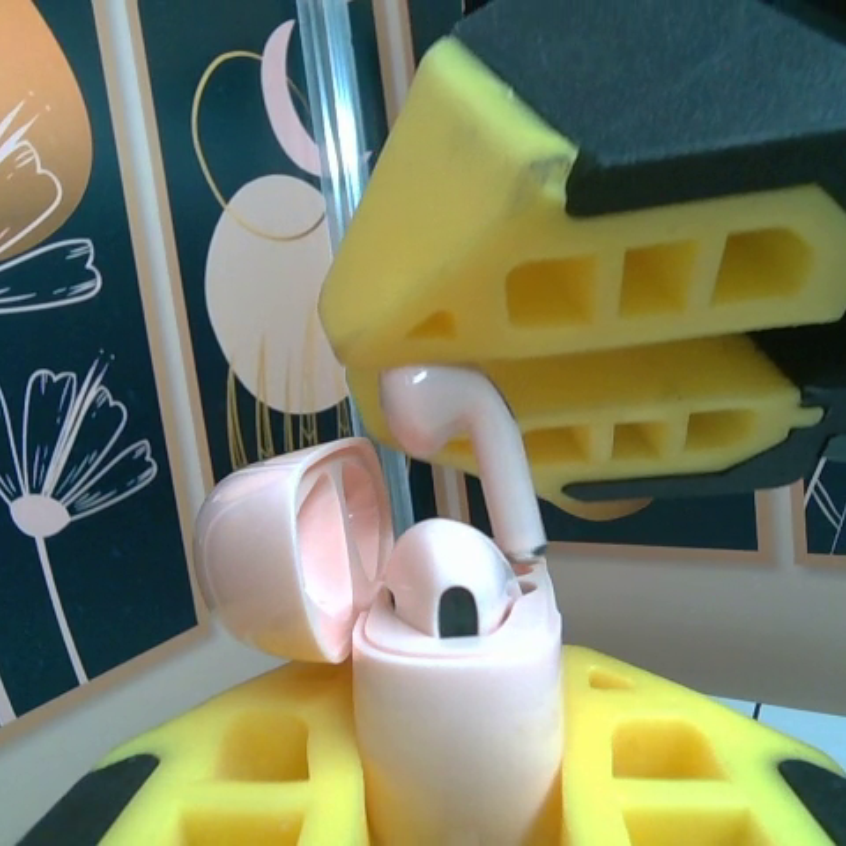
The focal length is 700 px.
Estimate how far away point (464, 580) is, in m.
0.07
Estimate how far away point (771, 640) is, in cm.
65.4
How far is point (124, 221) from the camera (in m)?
0.57
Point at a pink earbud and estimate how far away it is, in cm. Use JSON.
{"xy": [432, 404], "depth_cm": 8.9}
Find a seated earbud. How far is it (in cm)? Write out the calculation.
Position in the image: (452, 582)
Edges: (394, 545), (503, 618)
Size in pixels = √((503 − 394)² + (618 − 545)²) = 131 px
Actual size ≈ 1.3 cm
Distance from the camera = focal length × actual size / size in pixels = 700 × 1.3 / 131 = 6.9 cm
